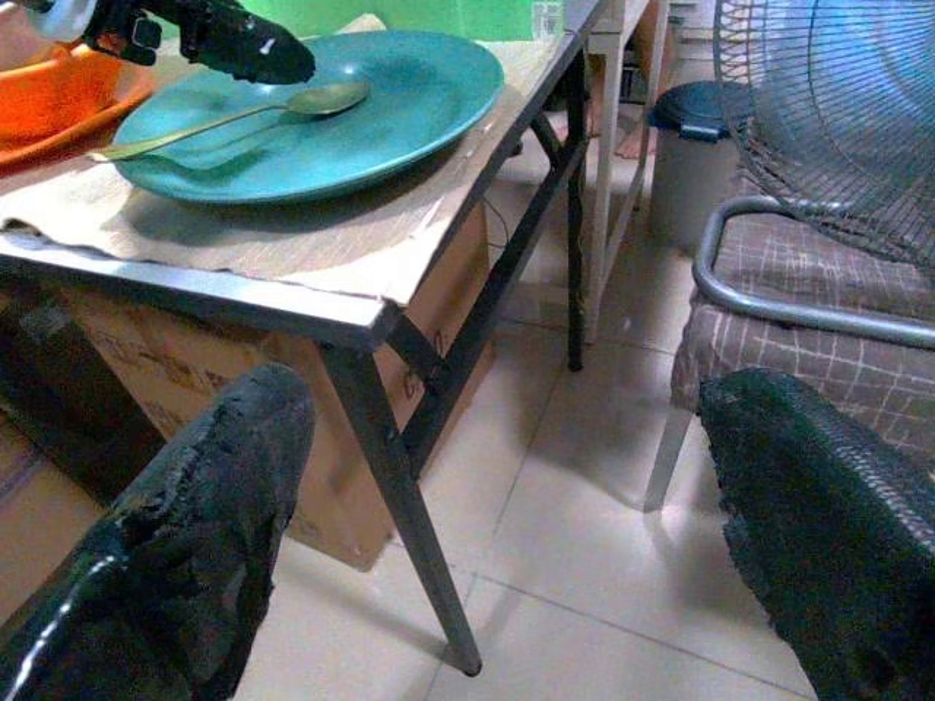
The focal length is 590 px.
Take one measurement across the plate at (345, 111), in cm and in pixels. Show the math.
Real span ~ 23.1 cm
Endpoints: (126, 177), (498, 65)
Apparent span = sqrt((498 - 126)**2 + (177 - 65)**2) = 388 px
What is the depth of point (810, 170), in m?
0.580
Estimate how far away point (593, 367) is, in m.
1.125
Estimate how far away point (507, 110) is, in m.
0.403
